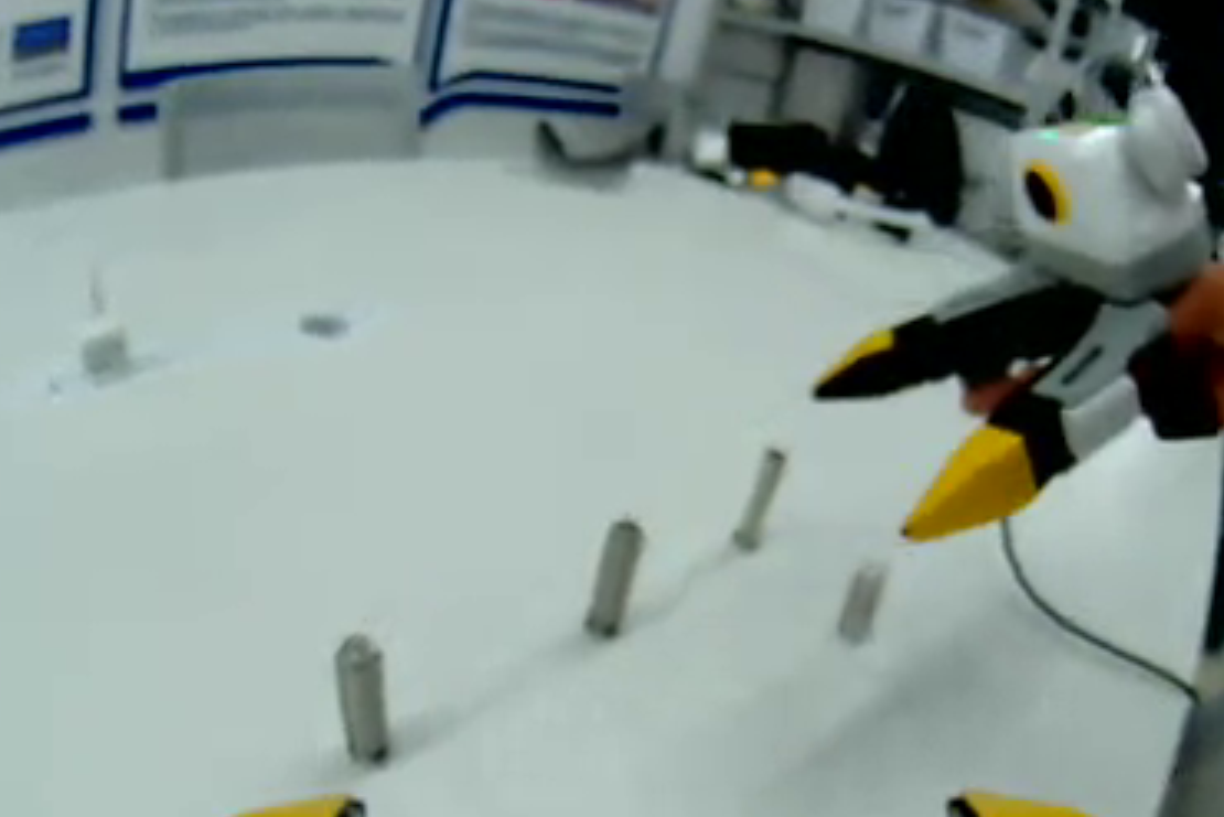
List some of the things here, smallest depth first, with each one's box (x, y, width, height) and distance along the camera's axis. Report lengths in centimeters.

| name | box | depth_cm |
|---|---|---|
| metal cylinder | [334, 635, 56, 129] | 19.2 |
| metal cylinder | [586, 519, 59, 119] | 27.1 |
| metal cylinder | [837, 562, 50, 83] | 33.5 |
| metal cylinder | [79, 318, 53, 66] | 33.8 |
| white storage box | [936, 7, 93, 86] | 193.1 |

